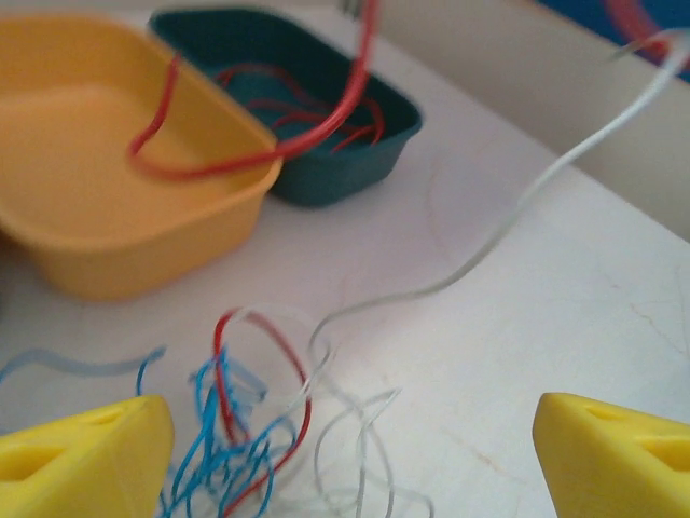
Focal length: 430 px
Prompt: Scanning the photo from its right edge to its left, does the centre come after or before the dark teal bin at [217, 40]?
Response: before

Prompt: If you pull the orange bin at [72, 130] toward the centre of the photo, on which side of it are you, left or right?
Response: right

